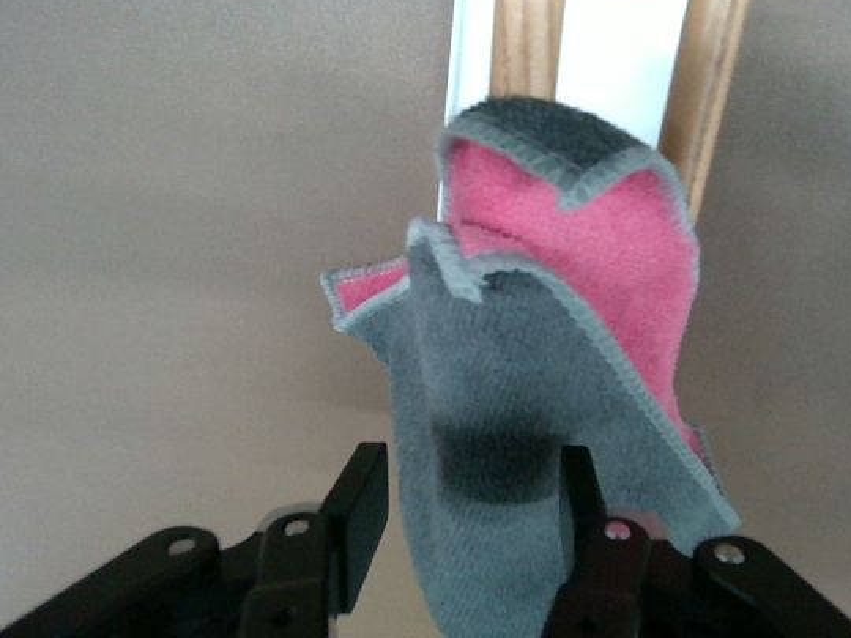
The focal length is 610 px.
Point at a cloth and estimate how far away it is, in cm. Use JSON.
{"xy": [536, 355], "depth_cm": 14.0}
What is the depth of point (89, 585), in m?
0.10
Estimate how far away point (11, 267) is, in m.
0.30
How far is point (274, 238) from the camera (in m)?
0.29
